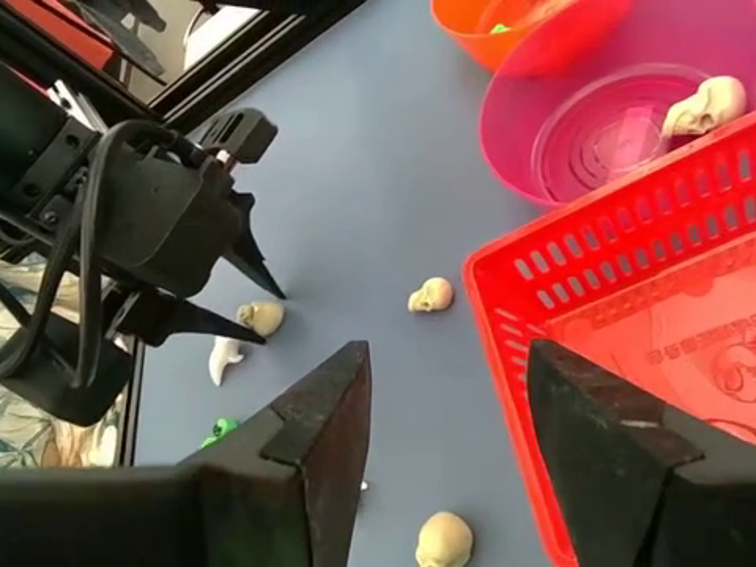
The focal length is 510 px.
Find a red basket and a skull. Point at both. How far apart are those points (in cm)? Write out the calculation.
Red basket: at (712, 276), depth ≈ 20.4 cm
Skull: at (446, 534), depth ≈ 20.4 cm
Offset in the image plane ≈ 14.9 cm
Depth offset = 20.4 − 20.4 = 0.0 cm
Straight-line distance = √(offset in the image plane² + depth offset²) = √(14.9² + 0.0²) = 14.9 cm
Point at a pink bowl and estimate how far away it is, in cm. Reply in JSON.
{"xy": [572, 117], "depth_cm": 27.1}
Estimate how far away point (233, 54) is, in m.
0.50
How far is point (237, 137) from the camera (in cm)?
27.6
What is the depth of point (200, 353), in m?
0.36
